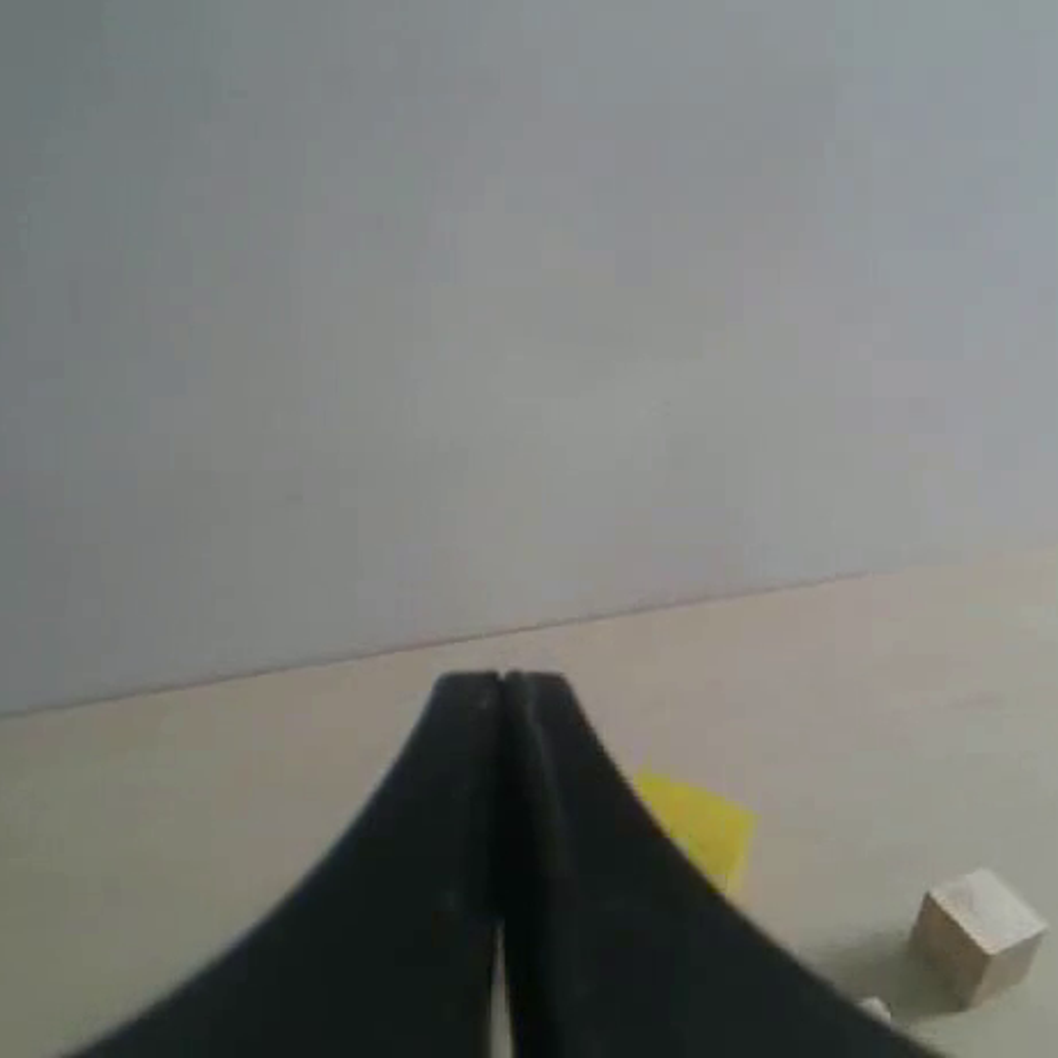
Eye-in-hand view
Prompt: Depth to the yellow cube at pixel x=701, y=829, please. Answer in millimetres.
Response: 539 mm

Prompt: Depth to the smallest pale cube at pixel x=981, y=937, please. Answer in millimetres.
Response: 525 mm

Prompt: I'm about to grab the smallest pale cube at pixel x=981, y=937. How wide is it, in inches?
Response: 2.3 in

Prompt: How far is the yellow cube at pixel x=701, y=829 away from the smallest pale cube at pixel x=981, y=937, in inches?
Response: 5.3 in

